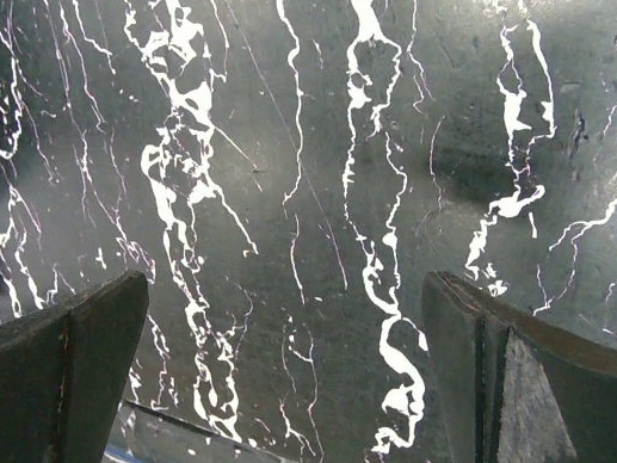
<question>Estimate, in the real 3D scene, the distance from point (x=57, y=142) to point (x=25, y=351). Report lengths in metres.</question>
<answer>0.266m</answer>
<question>Which lies at a shorter distance from the camera: point (x=537, y=35) or point (x=57, y=142)?</question>
<answer>Point (x=537, y=35)</answer>
<question>Point (x=329, y=288) vs point (x=121, y=444), which is nearer the lens?</question>
<answer>Point (x=329, y=288)</answer>
